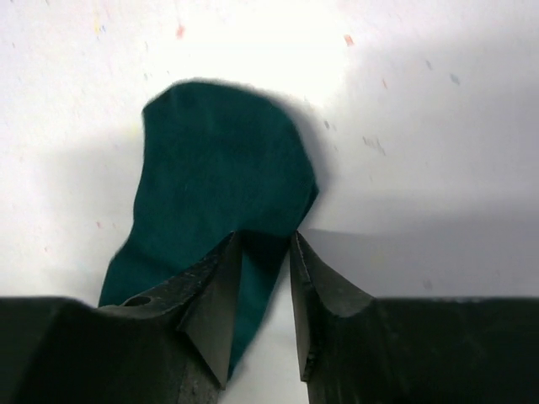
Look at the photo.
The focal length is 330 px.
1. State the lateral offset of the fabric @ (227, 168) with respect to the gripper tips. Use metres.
My estimate is 0.017 m left.
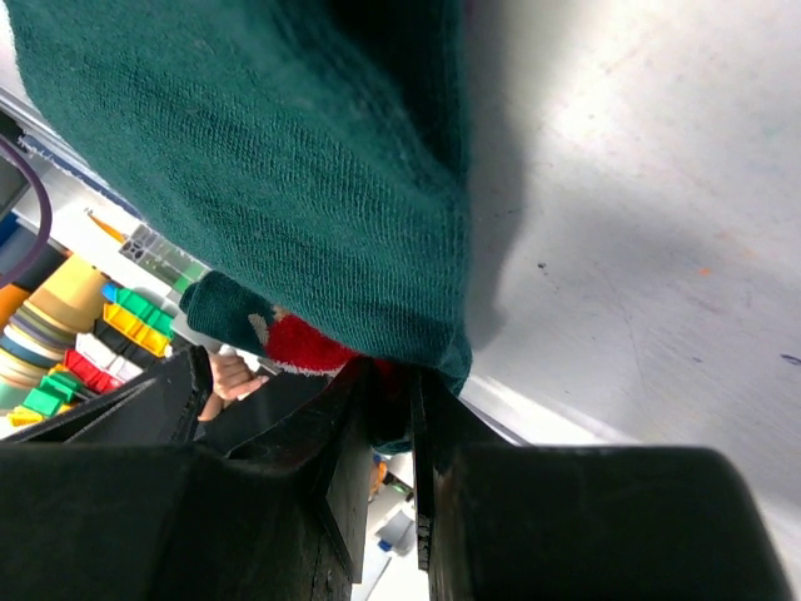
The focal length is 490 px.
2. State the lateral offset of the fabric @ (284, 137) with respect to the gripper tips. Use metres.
My estimate is 0.012 m left.
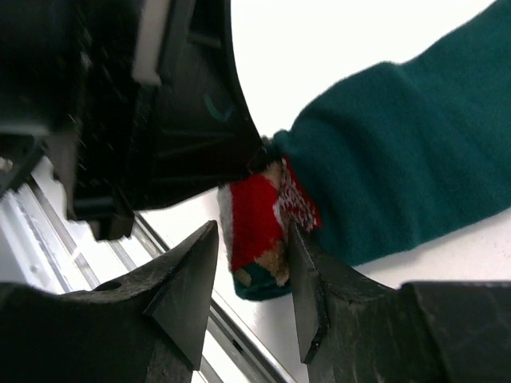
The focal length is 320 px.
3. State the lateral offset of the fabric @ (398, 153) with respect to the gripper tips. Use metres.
My estimate is 0.064 m right.
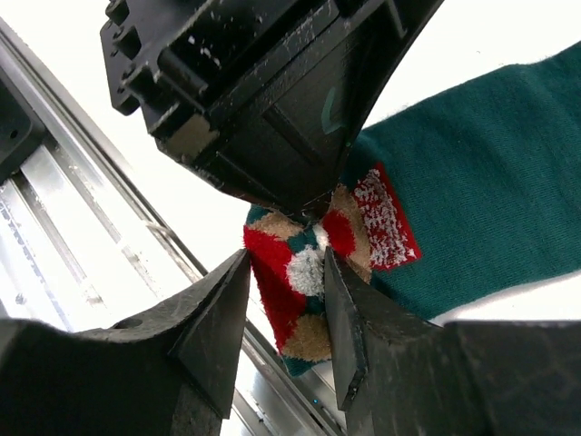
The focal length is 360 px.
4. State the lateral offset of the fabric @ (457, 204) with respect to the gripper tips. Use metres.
My estimate is 0.066 m right.
